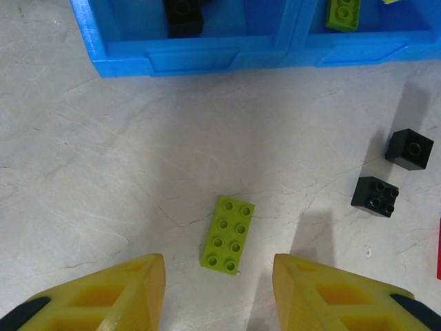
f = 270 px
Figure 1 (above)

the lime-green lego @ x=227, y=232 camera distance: 0.233m.
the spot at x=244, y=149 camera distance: 0.262m.
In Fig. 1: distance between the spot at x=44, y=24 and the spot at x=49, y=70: 0.043m.
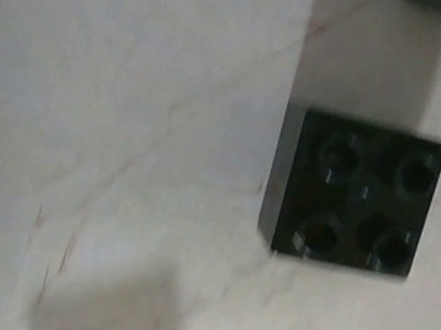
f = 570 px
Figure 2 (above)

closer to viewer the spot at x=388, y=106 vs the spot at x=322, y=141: The spot at x=322, y=141.
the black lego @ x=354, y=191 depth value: 0.114m.
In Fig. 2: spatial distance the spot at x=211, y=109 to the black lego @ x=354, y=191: 0.037m.
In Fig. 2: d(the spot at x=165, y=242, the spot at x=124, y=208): 0.012m.
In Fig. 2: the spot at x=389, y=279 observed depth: 0.140m.
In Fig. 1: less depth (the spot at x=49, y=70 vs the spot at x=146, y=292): The spot at x=146, y=292.
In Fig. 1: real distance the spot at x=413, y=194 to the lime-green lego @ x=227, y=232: 0.210m.
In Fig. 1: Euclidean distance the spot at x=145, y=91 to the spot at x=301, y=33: 0.143m.
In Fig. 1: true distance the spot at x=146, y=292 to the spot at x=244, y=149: 0.203m.
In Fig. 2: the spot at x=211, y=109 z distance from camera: 0.129m.
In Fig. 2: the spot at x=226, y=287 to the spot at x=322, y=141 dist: 0.046m.
